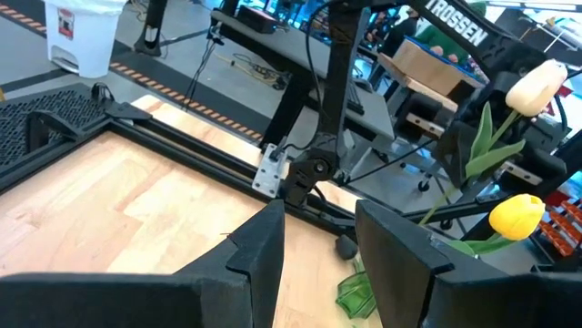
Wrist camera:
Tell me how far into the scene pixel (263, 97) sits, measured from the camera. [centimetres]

317.5 centimetres.

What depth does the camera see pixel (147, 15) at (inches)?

Somewhere near 107.2 inches.

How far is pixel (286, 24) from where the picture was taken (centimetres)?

Looks like 133.6 centimetres.

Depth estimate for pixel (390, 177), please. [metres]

3.141 metres, roughly.

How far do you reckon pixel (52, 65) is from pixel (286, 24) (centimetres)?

176.4 centimetres or so.

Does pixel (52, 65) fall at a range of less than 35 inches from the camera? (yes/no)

no

